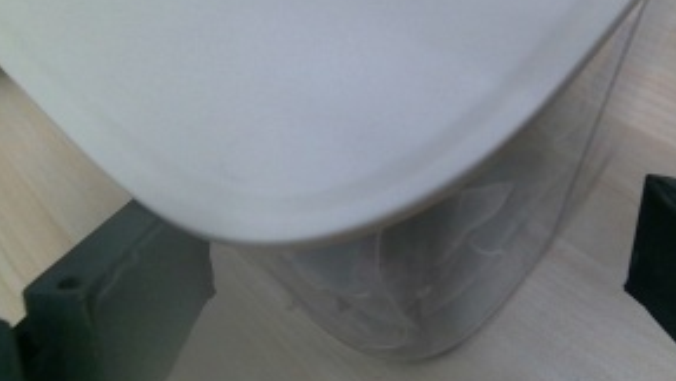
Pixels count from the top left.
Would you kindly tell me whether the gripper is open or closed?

The gripper is open.

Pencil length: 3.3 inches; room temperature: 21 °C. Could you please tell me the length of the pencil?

The pencil is 3.3 inches long.

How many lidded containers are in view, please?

Just one.

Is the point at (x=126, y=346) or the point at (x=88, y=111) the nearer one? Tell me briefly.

Looks like the point at (x=126, y=346).

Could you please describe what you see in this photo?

A clear container with a rounded white lid stands on a pale wood-grain surface, seen from above. Something translucent is visible inside it. Dark gripper fingers show at the left and right edges of the view.

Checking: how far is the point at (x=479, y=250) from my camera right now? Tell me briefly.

4.5 inches from the camera.

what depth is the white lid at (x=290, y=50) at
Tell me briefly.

About 3.5 inches.

